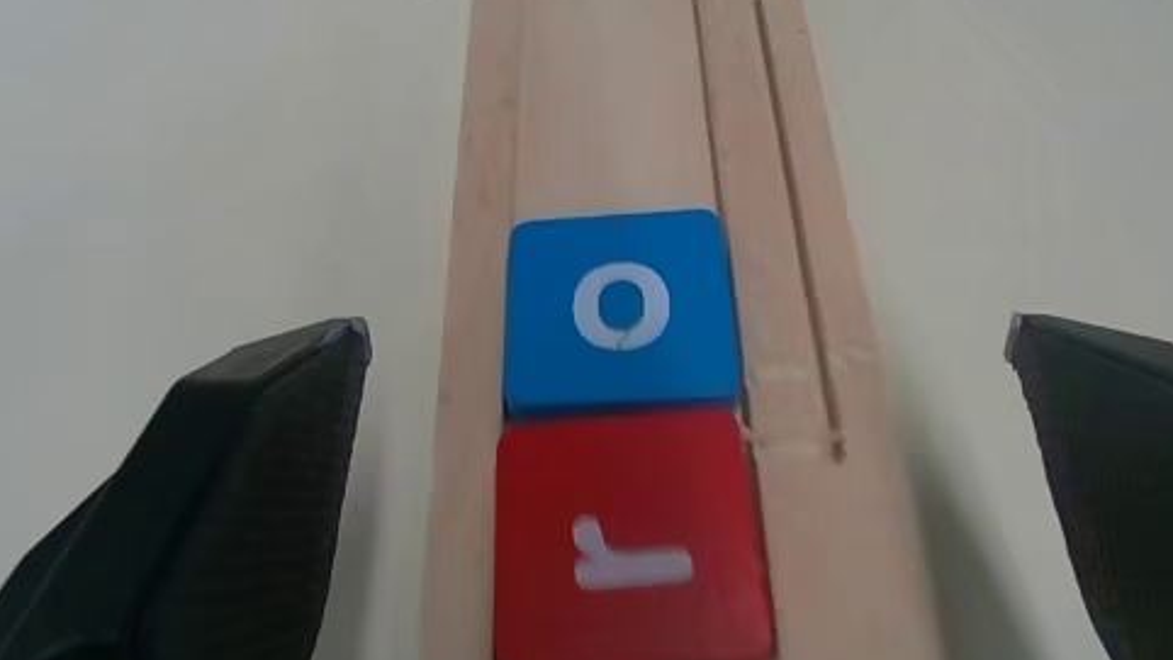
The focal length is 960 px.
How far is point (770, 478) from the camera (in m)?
0.12
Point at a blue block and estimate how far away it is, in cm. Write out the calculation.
Position in the image: (621, 320)
Opposite edges: (507, 319), (733, 306)
Apparent size = √((733 − 507)² + (319 − 306)²) = 226 px
True size ≈ 3.1 cm
Depth = focal length × true size ÷ apparent size = 960 × 3.1 ÷ 226 = 13.2 cm
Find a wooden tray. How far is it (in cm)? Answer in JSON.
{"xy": [643, 76], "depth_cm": 16.7}
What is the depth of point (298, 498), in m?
0.08
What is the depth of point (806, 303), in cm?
13.8
